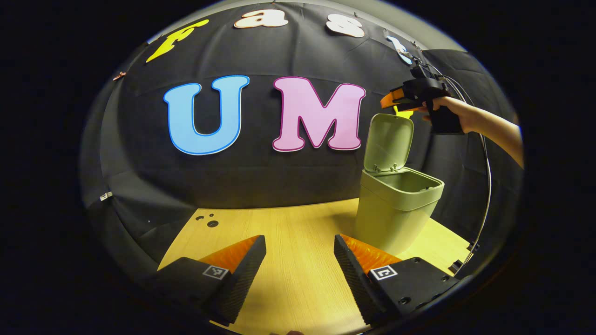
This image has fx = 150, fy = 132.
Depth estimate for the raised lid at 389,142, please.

39.0 centimetres.

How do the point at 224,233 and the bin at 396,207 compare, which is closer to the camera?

The bin at 396,207.

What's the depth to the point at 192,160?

45.7 centimetres.

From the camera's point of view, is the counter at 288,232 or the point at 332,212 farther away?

The point at 332,212.

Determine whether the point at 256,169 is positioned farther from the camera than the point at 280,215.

Nope.

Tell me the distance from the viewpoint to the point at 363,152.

60.3 centimetres.

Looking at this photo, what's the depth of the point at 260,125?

46.4 centimetres.

